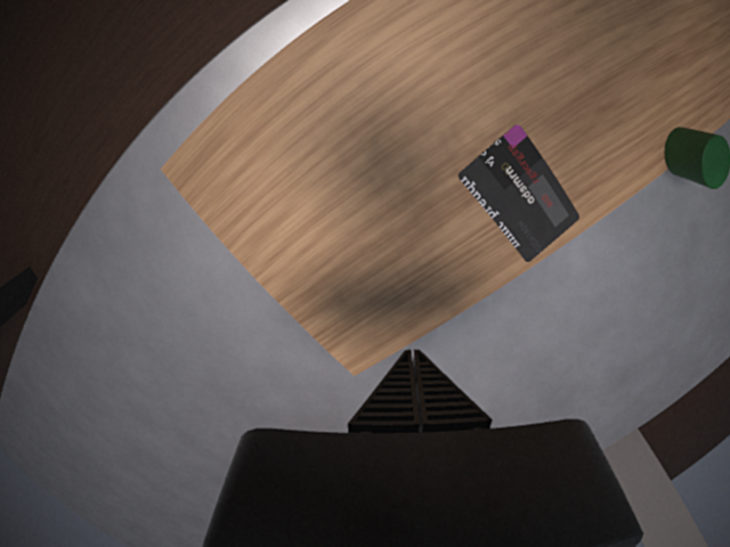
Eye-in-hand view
I need to line up with the cylinder. How far sideways?
Right by 0.210 m
I need to line up with the card. How far sideways?
Right by 0.079 m
I need to line up with the spot at [299, 221]. How far sideways?
Left by 0.068 m
I need to line up with the spot at [316, 228]. How far sideways?
Left by 0.057 m
